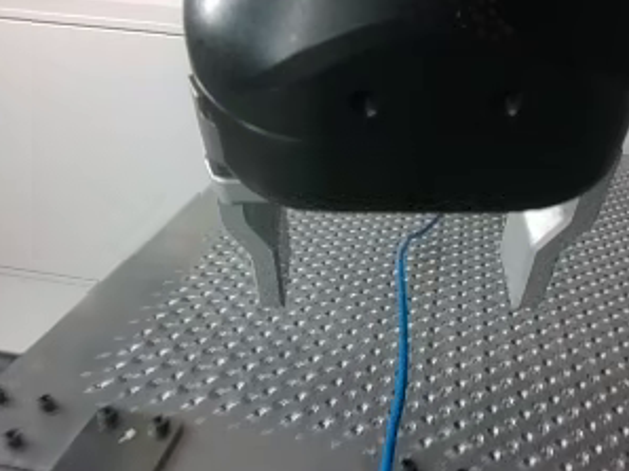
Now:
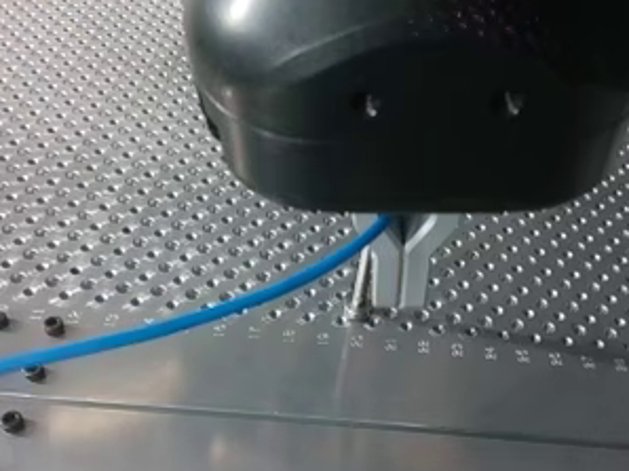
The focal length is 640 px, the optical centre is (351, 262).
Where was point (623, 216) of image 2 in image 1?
out of view
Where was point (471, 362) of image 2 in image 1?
out of view
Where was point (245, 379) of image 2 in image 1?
out of view
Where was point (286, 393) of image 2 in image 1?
out of view
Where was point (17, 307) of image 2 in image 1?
[420, 454]
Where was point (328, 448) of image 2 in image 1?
out of view
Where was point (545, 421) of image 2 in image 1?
out of view
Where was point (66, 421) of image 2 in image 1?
out of view
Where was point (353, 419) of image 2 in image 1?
out of view
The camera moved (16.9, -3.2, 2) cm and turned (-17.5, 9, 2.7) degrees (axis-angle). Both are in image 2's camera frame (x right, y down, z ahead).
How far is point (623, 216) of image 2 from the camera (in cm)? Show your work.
Same point in image 1: out of view, so can't triangulate
Depth: about 49.6 cm
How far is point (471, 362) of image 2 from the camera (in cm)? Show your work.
Same point in image 1: out of view, so can't triangulate
Depth: about 37.4 cm
